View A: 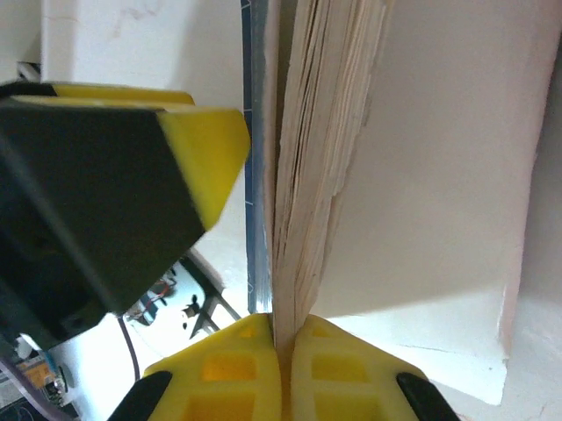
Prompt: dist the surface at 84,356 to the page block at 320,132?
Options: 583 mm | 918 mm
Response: 583 mm

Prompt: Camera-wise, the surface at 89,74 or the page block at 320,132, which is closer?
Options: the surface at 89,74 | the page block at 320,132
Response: the page block at 320,132

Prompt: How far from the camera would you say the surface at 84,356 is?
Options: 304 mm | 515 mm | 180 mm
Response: 515 mm

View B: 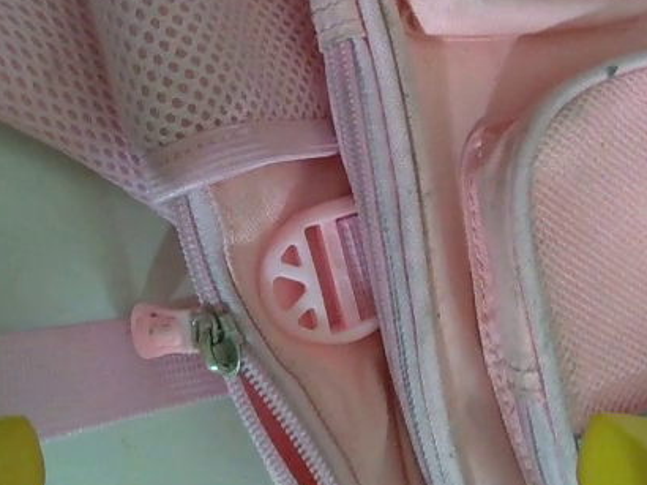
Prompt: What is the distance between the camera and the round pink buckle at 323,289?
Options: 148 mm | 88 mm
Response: 148 mm

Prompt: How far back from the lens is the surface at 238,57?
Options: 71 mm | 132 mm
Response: 132 mm

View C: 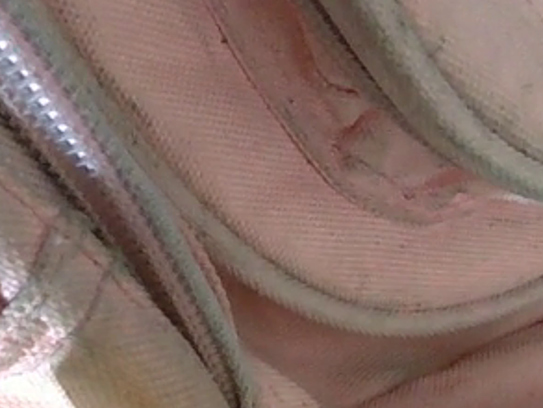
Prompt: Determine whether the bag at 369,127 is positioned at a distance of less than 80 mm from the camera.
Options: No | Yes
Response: No

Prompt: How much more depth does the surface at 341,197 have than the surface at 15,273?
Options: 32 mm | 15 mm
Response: 32 mm

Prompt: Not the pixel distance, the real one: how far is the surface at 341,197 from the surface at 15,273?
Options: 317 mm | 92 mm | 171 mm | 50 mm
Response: 50 mm

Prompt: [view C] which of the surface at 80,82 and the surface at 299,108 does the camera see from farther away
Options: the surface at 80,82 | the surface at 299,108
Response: the surface at 299,108

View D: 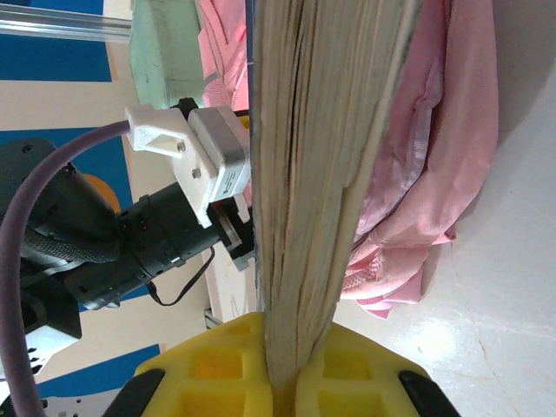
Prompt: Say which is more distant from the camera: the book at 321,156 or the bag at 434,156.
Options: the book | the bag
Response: the bag

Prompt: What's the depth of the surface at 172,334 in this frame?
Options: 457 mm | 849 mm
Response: 849 mm

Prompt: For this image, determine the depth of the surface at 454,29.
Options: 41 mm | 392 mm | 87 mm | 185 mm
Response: 185 mm

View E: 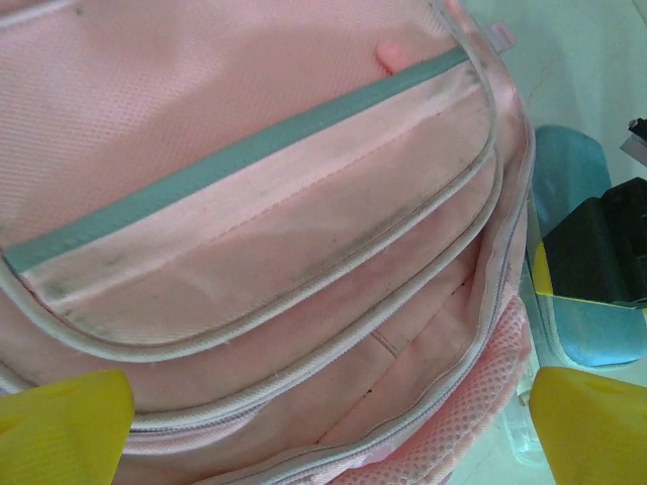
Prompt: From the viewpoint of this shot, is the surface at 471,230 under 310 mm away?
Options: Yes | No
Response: Yes

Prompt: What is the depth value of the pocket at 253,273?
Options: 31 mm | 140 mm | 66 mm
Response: 140 mm

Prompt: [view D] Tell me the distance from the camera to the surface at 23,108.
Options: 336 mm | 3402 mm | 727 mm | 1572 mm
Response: 727 mm

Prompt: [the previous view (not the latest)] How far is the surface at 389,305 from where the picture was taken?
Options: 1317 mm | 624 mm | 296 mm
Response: 296 mm

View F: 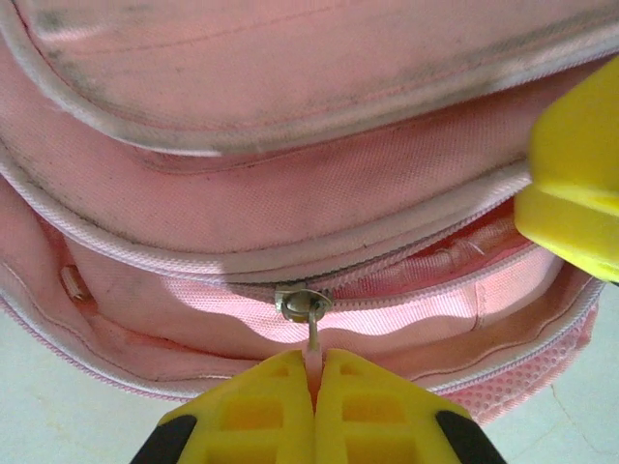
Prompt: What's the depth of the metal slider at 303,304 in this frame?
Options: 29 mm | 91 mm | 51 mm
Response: 91 mm

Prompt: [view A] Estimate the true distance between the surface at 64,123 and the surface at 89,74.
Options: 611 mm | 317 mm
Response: 317 mm

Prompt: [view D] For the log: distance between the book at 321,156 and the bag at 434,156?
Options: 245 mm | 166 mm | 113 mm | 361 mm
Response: 166 mm

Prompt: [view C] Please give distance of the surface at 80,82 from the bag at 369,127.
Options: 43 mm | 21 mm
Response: 43 mm

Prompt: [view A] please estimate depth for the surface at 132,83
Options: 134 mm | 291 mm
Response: 291 mm

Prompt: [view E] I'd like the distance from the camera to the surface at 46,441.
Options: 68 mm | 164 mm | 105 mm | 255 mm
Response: 68 mm

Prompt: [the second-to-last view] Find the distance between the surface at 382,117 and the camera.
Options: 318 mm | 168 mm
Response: 168 mm

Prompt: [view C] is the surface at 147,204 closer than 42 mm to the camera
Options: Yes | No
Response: No

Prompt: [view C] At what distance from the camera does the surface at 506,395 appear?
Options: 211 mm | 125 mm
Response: 125 mm

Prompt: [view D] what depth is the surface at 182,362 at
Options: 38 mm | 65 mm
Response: 65 mm

